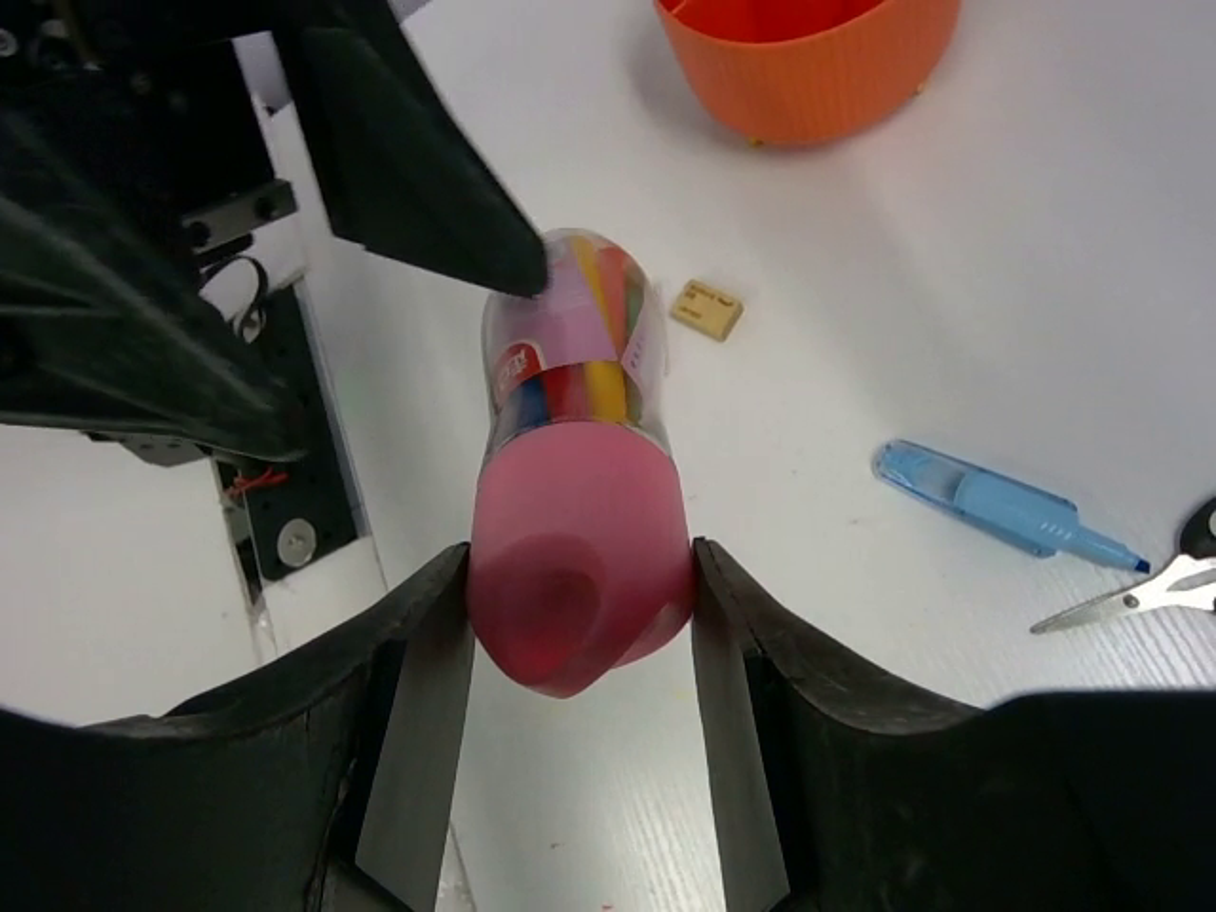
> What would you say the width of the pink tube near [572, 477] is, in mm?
Close to 37 millimetres.
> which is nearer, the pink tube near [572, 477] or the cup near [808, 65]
The pink tube is closer to the camera.
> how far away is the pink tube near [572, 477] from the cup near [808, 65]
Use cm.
They're about 29 centimetres apart.
